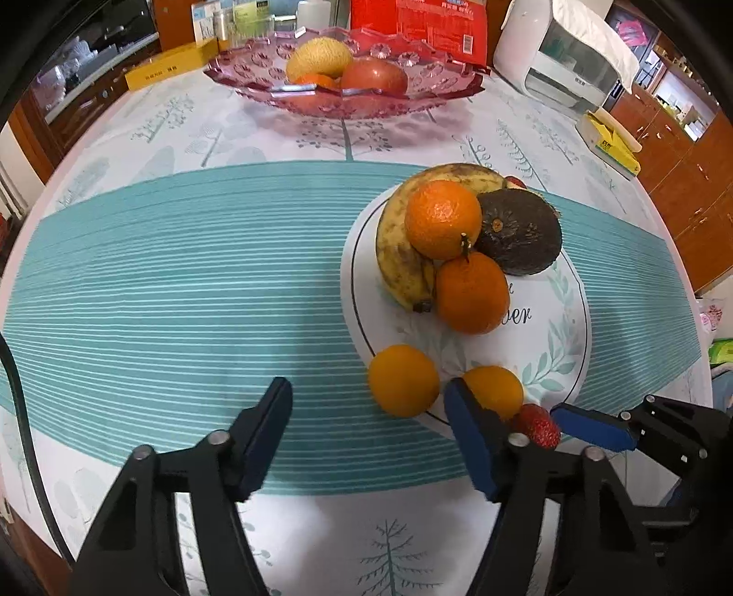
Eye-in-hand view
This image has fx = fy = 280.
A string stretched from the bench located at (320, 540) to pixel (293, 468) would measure 1.7 in.
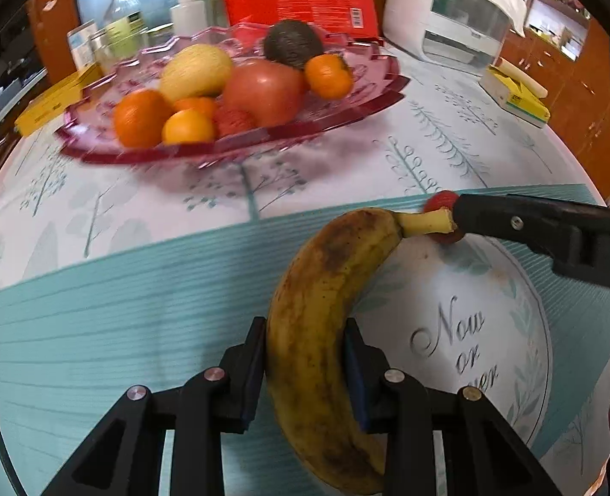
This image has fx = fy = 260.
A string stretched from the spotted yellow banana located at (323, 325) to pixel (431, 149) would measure 8.1 in.
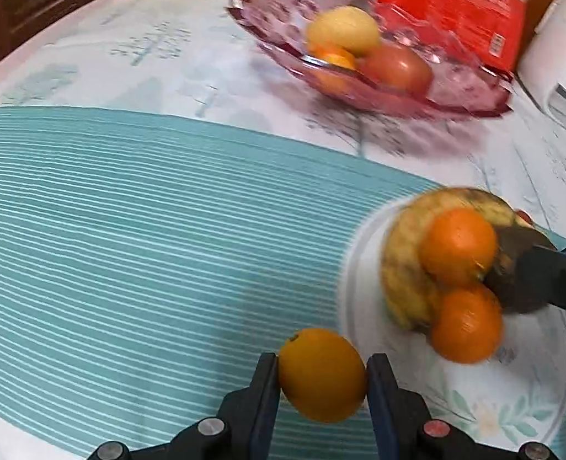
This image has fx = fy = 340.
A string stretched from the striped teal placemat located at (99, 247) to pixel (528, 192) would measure 14.9 in.
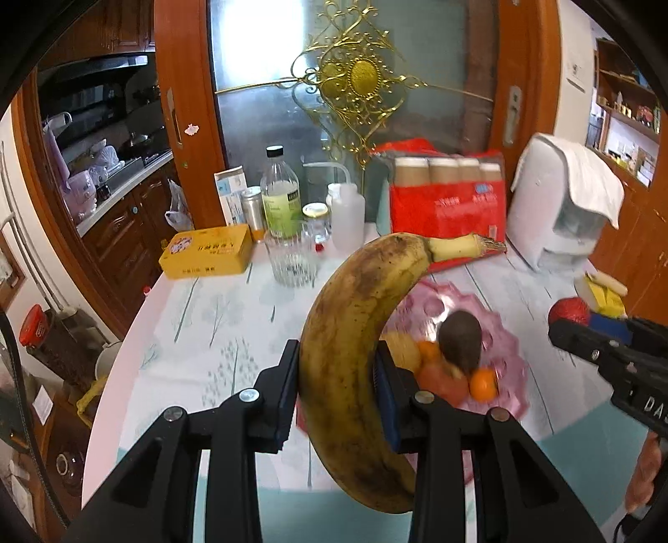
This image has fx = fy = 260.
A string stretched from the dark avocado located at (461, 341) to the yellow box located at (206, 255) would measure 16.9 in.
